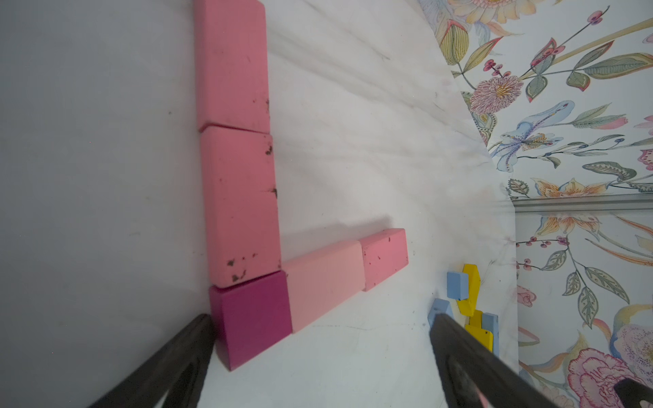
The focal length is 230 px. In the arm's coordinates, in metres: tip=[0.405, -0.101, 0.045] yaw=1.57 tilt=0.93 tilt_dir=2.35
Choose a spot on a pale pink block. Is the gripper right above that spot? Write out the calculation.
Pale pink block: pixel (325, 274)
Spot straight below the gripper: (293, 315)
Offset right in the picture: about 0.020 m
Offset up in the picture: about 0.016 m
Picture right, in the arm's axes = (cos(yaw), sin(yaw)) = (cos(1.57), sin(1.57)) = (0.001, 1.000)
Picture up, in the arm's axes = (-sin(yaw), cos(yaw)) = (-1.000, 0.001)
Move = offset right * picture right + offset up * picture up = 0.020 * (0.001, 1.000) + 0.016 * (-1.000, 0.001) = (-0.016, 0.020) m
Goal = tip + move = (0.405, -0.101) + (-0.016, 0.020) = (0.389, -0.081) m
Length of the move = sqrt((-0.016)^2 + 0.020^2) = 0.026 m
Lined up (within 0.02 m)? 0.026 >= 0.02, so no
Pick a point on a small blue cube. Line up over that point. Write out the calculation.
Small blue cube: pixel (456, 279)
Spot straight below the gripper: (293, 315)
Offset right in the picture: about 0.245 m
Offset up in the picture: about -0.017 m (measured parallel to the ground, though from here the point appears above the landing spot)
Picture right, in the arm's axes = (cos(yaw), sin(yaw)) = (cos(1.57), sin(1.57)) = (0.001, 1.000)
Picture up, in the arm's axes = (-sin(yaw), cos(yaw)) = (-1.000, 0.001)
Move = offset right * picture right + offset up * picture up = 0.245 * (0.001, 1.000) + (-0.017) * (-1.000, 0.001) = (0.017, 0.245) m
Goal = tip + move = (0.405, -0.101) + (0.017, 0.245) = (0.422, 0.144) m
Length of the move = sqrt(0.017^2 + 0.245^2) = 0.246 m
Lined up before moving (within 0.02 m)? 0.246 >= 0.02, so no
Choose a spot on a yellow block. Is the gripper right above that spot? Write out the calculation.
Yellow block: pixel (466, 305)
Spot straight below the gripper: (293, 315)
Offset right in the picture: about 0.275 m
Offset up in the picture: about -0.051 m (measured parallel to the ground, though from here the point appears above the landing spot)
Picture right, in the arm's axes = (cos(yaw), sin(yaw)) = (cos(1.57), sin(1.57)) = (0.001, 1.000)
Picture up, in the arm's axes = (-sin(yaw), cos(yaw)) = (-1.000, 0.001)
Move = offset right * picture right + offset up * picture up = 0.275 * (0.001, 1.000) + (-0.051) * (-1.000, 0.001) = (0.051, 0.275) m
Goal = tip + move = (0.405, -0.101) + (0.051, 0.275) = (0.456, 0.174) m
Length of the move = sqrt(0.051^2 + 0.275^2) = 0.280 m
Lined up (within 0.02 m)? 0.280 >= 0.02, so no
